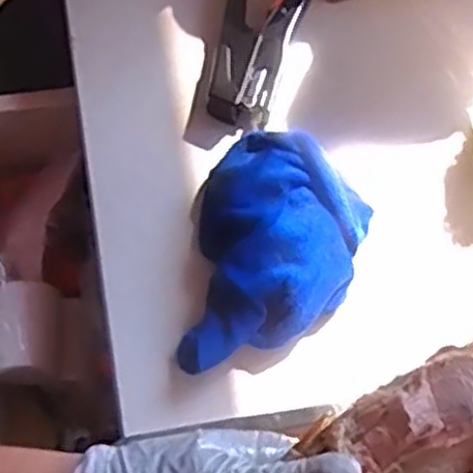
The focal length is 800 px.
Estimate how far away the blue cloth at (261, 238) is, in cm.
62.8
